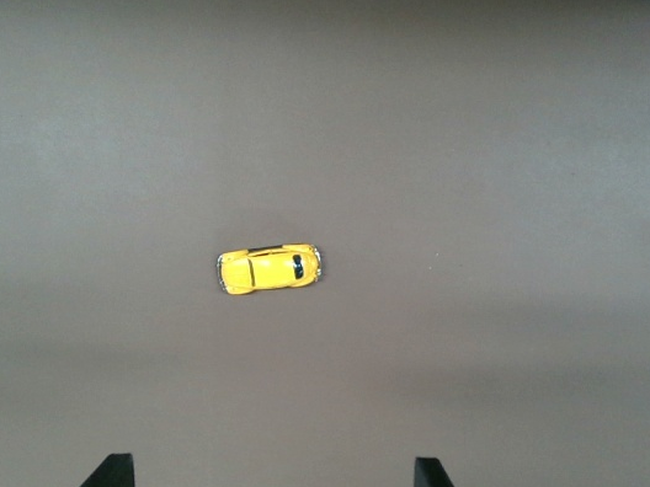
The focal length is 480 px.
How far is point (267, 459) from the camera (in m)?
0.576
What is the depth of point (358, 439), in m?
0.567
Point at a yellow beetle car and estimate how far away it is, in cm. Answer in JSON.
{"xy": [291, 265], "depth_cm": 50.2}
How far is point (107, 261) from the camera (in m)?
0.543
